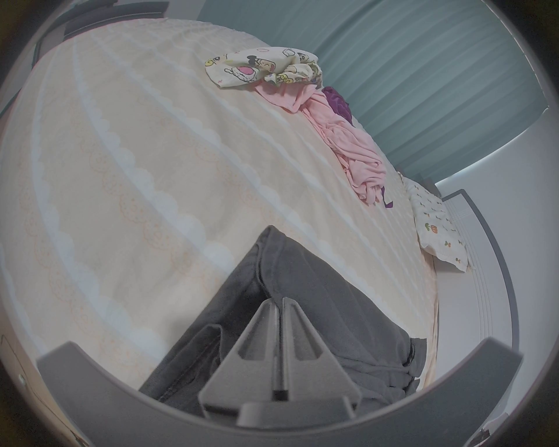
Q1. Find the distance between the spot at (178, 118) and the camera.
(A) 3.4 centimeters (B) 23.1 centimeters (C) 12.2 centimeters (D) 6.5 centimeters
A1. (C) 12.2 centimeters

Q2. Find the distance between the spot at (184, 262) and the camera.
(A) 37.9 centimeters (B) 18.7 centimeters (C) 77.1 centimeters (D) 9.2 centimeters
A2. (D) 9.2 centimeters

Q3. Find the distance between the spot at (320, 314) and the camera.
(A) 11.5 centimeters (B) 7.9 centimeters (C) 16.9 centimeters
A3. (A) 11.5 centimeters

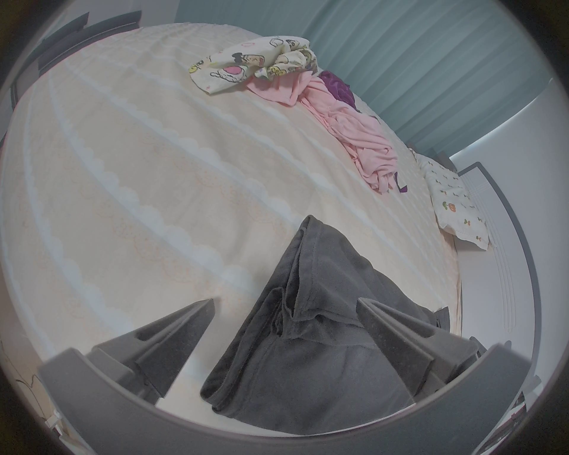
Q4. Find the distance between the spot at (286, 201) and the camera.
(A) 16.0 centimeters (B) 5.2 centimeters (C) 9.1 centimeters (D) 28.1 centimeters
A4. (A) 16.0 centimeters

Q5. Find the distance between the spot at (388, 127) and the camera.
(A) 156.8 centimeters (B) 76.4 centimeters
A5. (B) 76.4 centimeters

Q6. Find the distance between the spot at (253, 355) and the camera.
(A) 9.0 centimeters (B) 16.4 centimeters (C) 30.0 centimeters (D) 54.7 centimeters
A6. (A) 9.0 centimeters

